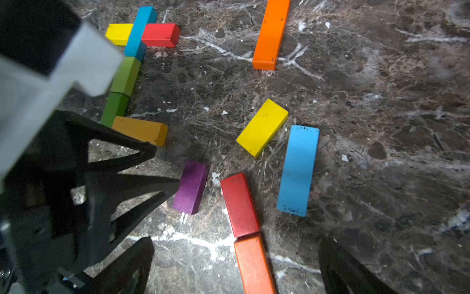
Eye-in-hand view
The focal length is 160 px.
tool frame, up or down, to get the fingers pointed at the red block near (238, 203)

down

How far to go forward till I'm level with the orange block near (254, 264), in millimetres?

39

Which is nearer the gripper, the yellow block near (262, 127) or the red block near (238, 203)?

red block

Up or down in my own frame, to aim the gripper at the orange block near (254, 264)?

down

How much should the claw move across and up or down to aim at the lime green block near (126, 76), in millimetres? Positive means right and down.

-175, -69

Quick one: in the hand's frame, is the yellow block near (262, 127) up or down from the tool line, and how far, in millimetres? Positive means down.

-25

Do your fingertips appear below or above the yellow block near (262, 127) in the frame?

below

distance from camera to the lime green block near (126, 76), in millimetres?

267

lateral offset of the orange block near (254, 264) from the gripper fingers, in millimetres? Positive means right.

+21

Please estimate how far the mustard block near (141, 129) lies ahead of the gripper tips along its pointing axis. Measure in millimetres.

161

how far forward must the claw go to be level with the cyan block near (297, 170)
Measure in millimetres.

83

